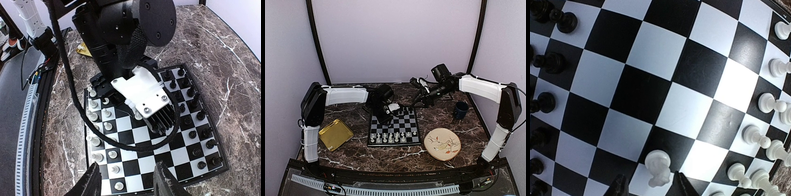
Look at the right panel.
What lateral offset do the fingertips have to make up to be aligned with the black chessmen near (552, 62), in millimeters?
67mm left
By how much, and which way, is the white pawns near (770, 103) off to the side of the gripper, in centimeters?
9.1cm right
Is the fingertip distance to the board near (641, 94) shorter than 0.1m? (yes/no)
yes
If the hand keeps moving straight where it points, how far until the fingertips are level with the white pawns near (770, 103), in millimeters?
about 25mm
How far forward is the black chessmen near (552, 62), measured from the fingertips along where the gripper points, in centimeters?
about 3.3cm
